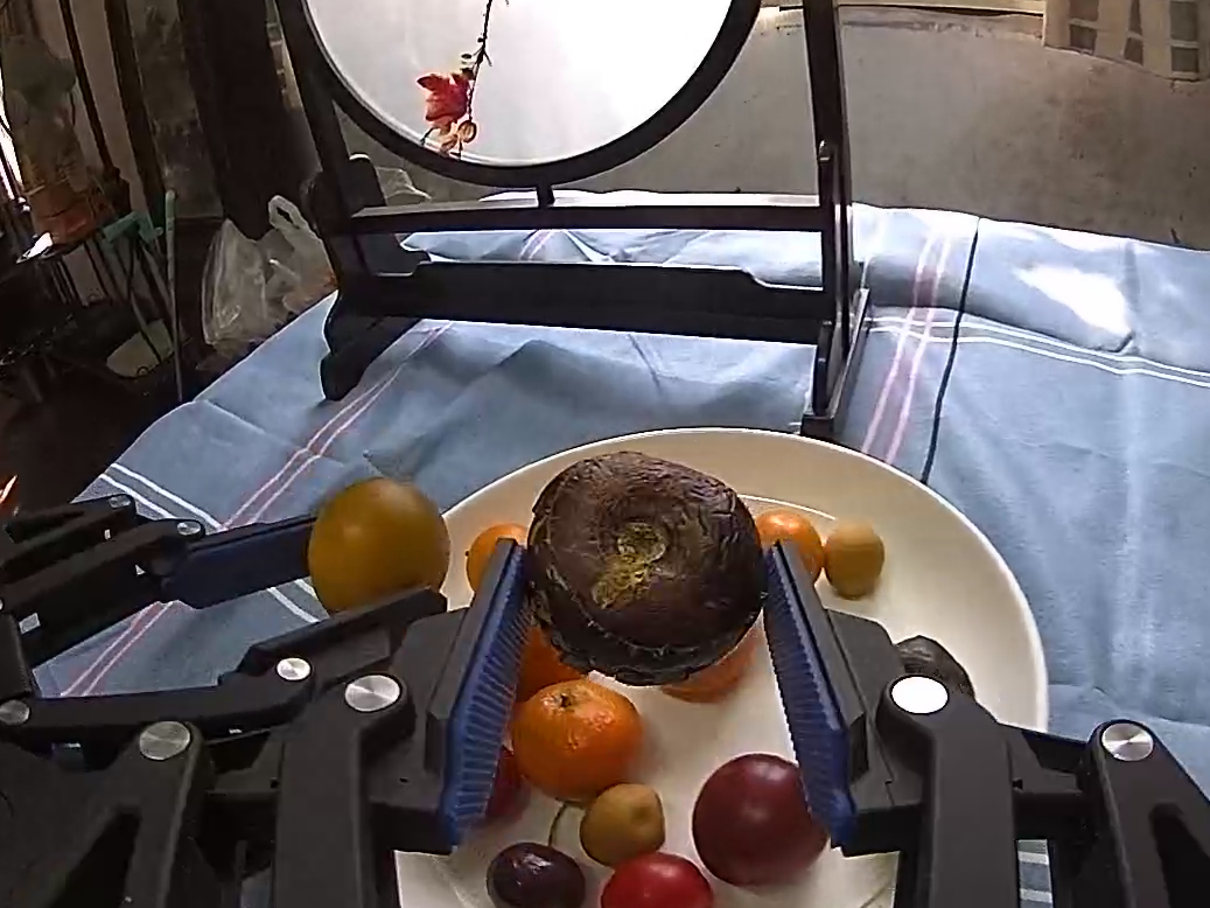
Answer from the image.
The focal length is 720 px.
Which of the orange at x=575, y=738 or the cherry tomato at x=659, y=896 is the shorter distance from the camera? cherry tomato
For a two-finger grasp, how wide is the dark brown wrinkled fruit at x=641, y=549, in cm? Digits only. 3.8
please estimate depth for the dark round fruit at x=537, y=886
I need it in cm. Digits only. 16.7
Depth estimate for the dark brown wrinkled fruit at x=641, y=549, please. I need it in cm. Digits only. 11.2
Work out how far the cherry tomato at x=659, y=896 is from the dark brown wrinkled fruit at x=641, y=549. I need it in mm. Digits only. 125
